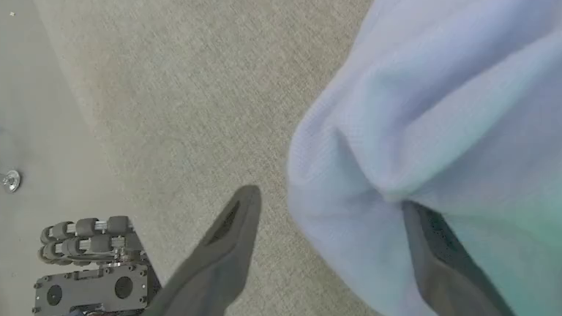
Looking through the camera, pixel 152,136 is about 0.175 metres away.
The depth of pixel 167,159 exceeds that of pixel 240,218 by 0.073 metres.
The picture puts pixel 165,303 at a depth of 0.072 metres.
